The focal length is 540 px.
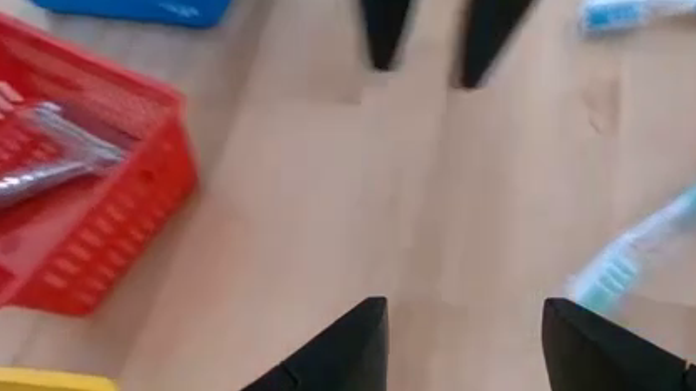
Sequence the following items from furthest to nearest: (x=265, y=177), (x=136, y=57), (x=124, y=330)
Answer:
(x=136, y=57) > (x=265, y=177) > (x=124, y=330)

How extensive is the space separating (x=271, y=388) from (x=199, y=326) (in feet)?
0.643

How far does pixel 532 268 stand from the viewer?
0.788 ft

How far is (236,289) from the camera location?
0.260 metres

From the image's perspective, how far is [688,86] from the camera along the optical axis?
0.280 m

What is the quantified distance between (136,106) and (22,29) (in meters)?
0.070

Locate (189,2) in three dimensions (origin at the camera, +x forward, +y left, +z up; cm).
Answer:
(33.9, 9.1, 11.2)

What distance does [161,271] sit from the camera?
27.2 centimetres

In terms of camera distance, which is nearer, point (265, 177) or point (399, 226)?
point (399, 226)

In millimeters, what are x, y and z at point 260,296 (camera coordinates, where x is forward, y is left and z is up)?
(257, 40, -47)

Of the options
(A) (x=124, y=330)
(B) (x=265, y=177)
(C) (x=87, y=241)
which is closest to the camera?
(C) (x=87, y=241)

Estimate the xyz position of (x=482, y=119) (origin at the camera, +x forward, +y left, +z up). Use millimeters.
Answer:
(289, -73, 41)

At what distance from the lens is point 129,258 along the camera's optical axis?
0.272 meters

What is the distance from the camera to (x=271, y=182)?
0.289 meters

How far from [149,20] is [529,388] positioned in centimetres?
31.4

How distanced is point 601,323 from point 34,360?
0.258 metres

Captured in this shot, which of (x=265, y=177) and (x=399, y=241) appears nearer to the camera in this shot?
(x=399, y=241)

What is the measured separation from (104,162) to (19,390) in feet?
0.443

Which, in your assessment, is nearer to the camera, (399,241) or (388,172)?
(399,241)

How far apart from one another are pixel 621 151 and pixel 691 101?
0.177 ft

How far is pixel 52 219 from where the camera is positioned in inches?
11.67

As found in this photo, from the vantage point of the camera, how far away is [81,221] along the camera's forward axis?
0.228 meters

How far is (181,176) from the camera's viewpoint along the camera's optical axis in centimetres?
27.9
